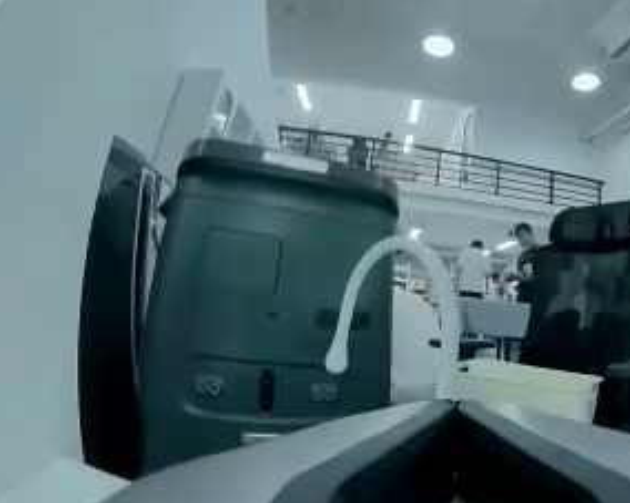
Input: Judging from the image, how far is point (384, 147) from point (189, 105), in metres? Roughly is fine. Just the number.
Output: 4.6
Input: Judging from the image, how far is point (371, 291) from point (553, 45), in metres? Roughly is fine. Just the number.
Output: 5.4
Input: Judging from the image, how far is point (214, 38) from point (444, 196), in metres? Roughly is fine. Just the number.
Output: 4.5
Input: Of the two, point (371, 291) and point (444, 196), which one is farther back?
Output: point (444, 196)
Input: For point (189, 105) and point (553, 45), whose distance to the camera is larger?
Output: point (553, 45)
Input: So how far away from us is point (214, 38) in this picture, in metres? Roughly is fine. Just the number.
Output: 2.1
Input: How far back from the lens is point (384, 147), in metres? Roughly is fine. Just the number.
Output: 6.0
